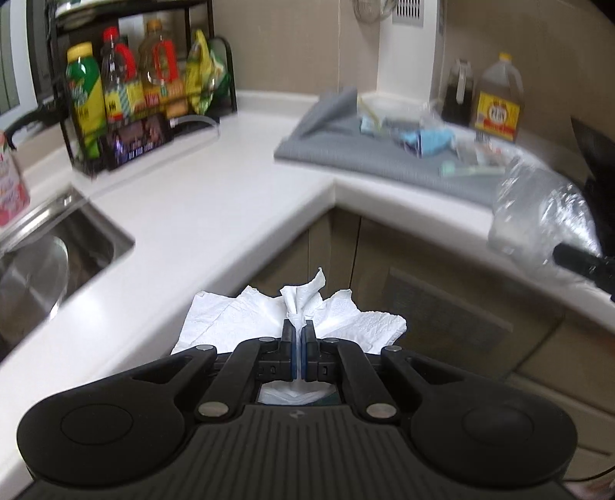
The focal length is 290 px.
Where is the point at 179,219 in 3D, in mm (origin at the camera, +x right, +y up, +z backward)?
(-142, 42, -318)

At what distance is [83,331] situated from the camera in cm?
19.4

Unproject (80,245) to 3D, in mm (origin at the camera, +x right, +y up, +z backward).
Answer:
(-290, 12, -298)

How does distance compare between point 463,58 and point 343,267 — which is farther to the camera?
point 463,58

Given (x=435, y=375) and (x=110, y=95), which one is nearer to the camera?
(x=435, y=375)

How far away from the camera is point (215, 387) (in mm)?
68

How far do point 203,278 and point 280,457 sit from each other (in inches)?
8.59

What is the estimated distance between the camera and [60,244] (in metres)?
0.31

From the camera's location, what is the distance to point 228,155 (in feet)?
1.53

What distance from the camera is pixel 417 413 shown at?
0.06 m

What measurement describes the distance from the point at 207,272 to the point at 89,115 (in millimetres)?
456

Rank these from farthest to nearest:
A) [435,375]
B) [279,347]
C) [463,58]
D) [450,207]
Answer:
[463,58] > [450,207] > [279,347] > [435,375]

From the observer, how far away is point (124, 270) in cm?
25.5

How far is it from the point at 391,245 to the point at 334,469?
1.288ft

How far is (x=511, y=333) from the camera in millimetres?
342

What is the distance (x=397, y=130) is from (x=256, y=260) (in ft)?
1.30

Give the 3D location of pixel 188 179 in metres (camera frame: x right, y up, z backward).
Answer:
(-0.169, 0.115, -0.403)

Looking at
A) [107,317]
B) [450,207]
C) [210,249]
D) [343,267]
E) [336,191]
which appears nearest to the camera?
[107,317]

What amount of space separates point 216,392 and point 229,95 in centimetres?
75.5

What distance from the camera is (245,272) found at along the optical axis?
0.931 feet

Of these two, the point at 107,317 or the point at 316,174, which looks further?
the point at 316,174

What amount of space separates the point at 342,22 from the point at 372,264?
482 mm

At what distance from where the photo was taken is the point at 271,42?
525 mm
